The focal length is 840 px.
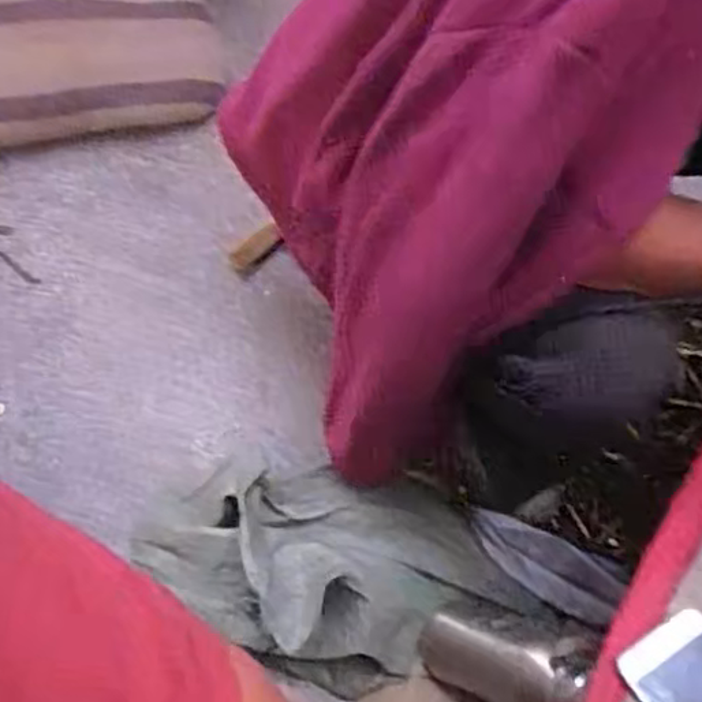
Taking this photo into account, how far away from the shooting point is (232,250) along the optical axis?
46.50 inches

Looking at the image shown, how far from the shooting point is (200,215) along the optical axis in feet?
3.983

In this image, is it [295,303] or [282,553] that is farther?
[295,303]

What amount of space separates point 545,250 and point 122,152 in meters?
0.793

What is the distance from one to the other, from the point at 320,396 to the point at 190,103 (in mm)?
479

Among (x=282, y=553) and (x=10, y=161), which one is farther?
(x=10, y=161)

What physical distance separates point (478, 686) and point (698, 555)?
32.2cm

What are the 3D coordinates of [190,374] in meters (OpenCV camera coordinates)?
(-0.215, 0.032, 1.118)

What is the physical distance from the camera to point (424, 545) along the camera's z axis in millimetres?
937

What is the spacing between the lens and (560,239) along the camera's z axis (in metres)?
0.696

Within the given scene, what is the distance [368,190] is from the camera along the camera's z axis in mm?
731

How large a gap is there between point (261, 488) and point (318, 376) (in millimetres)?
215

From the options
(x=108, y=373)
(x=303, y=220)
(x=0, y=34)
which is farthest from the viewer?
(x=0, y=34)

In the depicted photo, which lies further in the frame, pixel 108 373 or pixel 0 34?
pixel 0 34

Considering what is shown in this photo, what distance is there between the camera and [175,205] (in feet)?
4.024

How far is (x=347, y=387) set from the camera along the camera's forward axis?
2.787 feet

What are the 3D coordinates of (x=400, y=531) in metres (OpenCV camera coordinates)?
(0.056, 0.203, 0.941)

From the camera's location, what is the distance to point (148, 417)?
3.598ft

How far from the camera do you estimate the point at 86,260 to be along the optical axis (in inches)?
46.71

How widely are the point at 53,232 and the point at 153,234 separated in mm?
149

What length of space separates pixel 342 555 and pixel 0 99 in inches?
33.09

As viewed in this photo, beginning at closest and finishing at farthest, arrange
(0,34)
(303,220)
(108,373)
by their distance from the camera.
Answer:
(303,220), (108,373), (0,34)

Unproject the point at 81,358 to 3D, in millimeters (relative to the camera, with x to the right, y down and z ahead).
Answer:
(-368, 10, 1132)
